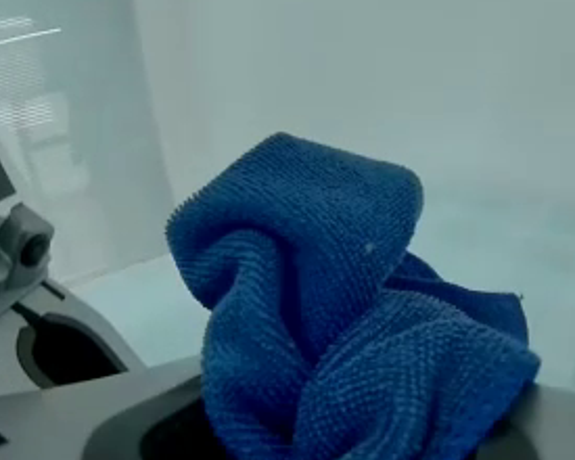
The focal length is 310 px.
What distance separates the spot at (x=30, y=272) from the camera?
Maybe 0.132 m.
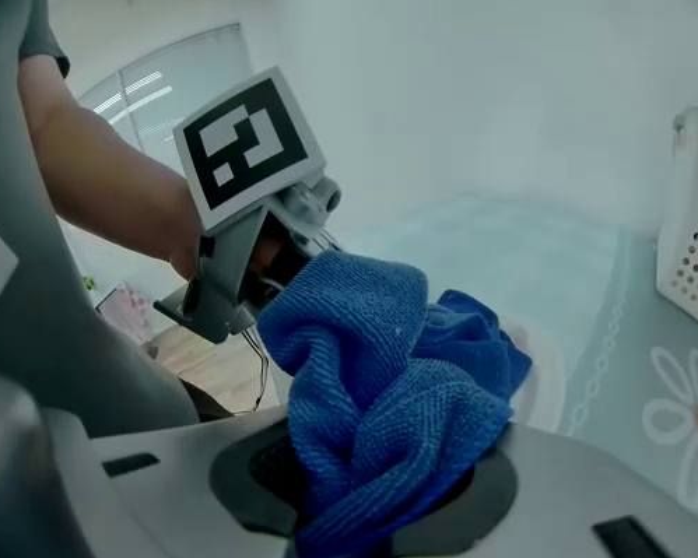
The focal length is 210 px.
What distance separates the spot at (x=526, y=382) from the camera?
Maybe 0.126 m.
